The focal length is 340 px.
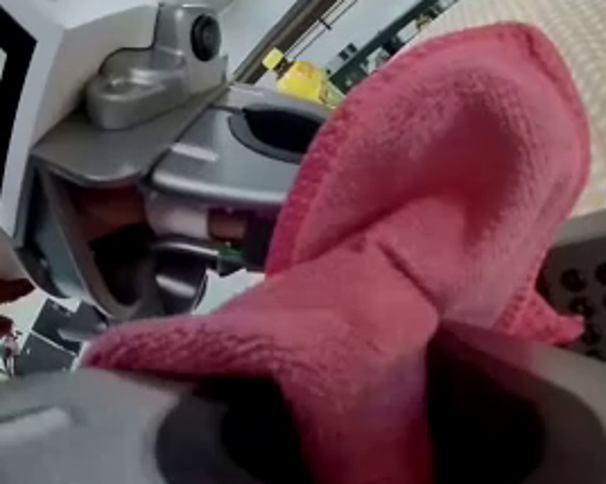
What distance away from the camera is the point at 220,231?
12.4cm

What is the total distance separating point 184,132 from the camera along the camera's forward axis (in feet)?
0.418

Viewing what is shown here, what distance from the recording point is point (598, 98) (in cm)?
22.2

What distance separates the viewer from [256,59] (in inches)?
42.12

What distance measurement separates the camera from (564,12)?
0.296 m

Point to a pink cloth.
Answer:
(419, 220)
